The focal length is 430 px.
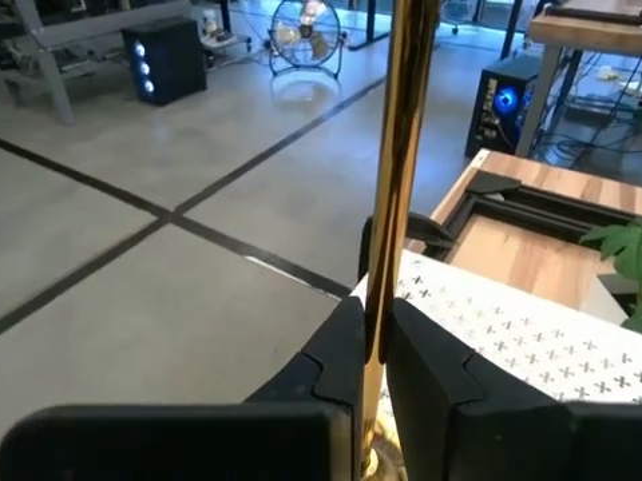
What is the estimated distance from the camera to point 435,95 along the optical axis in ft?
10.886

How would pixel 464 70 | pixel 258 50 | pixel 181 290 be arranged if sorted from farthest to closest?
pixel 258 50
pixel 464 70
pixel 181 290

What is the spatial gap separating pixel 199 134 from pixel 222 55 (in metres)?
1.620

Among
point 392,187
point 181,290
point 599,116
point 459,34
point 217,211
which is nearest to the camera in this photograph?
point 392,187

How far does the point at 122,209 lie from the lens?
2130 mm

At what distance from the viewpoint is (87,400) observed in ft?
4.348

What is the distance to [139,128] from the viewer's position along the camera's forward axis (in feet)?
9.380

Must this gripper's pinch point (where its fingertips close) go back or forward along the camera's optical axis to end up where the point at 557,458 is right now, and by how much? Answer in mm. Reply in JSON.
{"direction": "back", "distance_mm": 73}

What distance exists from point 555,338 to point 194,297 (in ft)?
5.132

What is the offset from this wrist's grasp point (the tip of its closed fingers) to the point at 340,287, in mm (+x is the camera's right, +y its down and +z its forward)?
(63, 165, 1579)

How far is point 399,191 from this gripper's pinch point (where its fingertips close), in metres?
0.037

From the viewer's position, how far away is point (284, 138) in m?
2.747

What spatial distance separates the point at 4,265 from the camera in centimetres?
181.8

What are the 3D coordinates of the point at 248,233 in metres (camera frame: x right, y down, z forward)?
(-0.327, -0.032, 1.967)

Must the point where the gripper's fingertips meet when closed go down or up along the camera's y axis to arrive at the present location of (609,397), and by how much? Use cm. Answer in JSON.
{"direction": "down", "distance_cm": 5.4}

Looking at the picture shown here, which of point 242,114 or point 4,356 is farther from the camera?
point 242,114

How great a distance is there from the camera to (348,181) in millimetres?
2326

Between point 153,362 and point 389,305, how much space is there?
149.7 centimetres

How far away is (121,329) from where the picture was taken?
1539mm

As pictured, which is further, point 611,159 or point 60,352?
point 611,159

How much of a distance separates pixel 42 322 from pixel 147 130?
1628mm

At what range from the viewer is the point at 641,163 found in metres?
2.295

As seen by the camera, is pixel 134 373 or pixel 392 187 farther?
pixel 134 373

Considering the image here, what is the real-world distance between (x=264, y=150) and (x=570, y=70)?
1828 mm

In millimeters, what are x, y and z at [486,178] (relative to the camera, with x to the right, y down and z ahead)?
(229, -86, 593)

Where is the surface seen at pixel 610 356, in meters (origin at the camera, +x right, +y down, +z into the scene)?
(0.149, 0.060, 0.215)

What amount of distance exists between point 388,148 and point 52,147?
3.089 m
